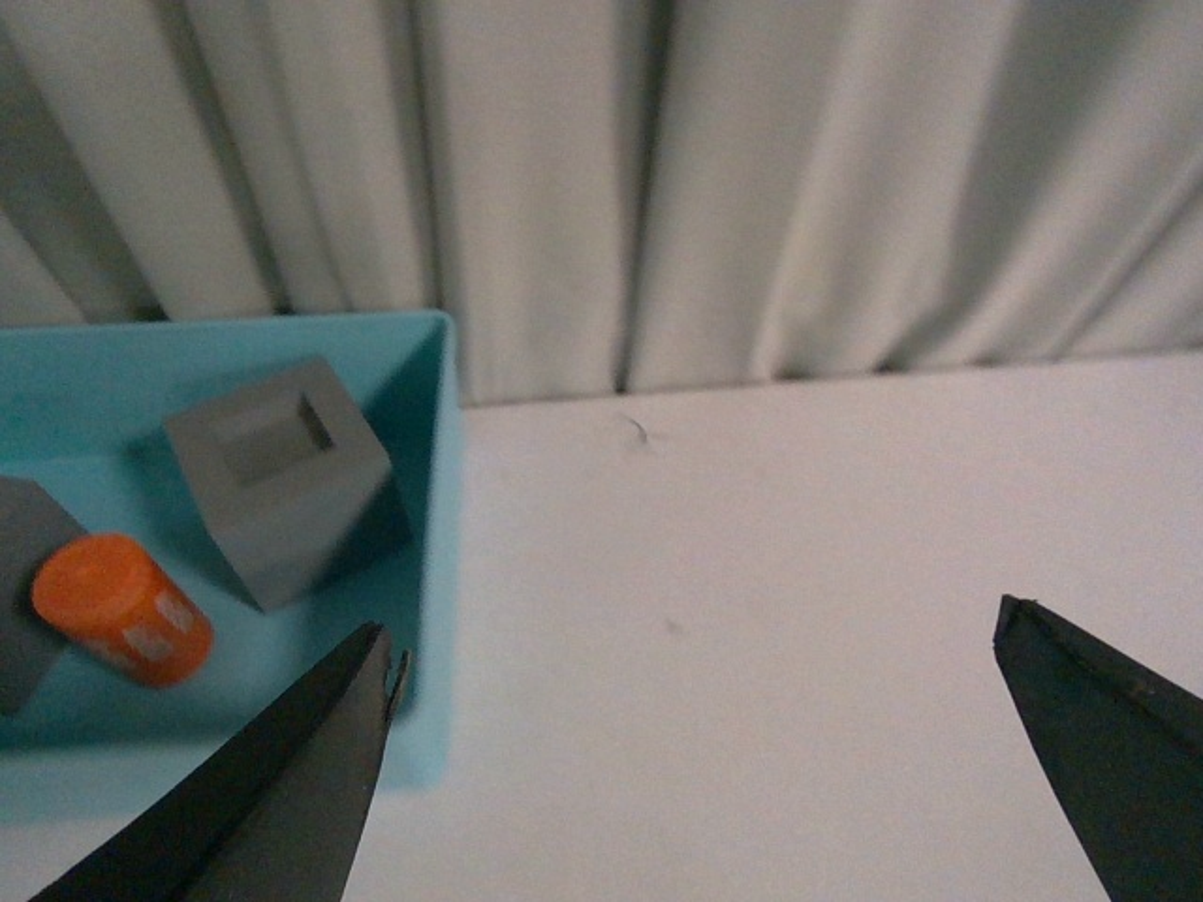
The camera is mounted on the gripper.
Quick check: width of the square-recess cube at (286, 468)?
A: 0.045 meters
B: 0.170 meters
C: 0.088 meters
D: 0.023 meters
C
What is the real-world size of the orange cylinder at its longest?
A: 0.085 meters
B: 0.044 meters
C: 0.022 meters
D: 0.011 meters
A
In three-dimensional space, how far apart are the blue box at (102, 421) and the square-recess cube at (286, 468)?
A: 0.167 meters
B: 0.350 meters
A
